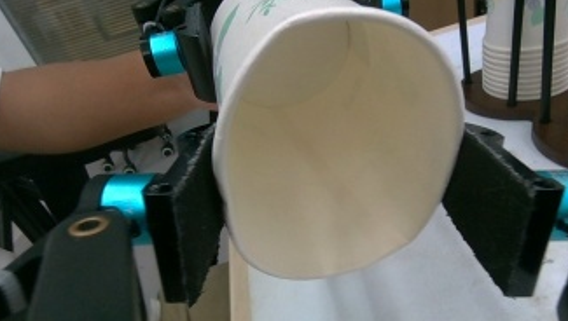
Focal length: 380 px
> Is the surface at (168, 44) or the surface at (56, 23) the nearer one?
the surface at (168, 44)
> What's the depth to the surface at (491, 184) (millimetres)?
Maybe 77 mm.
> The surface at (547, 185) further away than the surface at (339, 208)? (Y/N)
N
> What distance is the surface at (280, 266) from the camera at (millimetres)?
Depth: 91 mm.
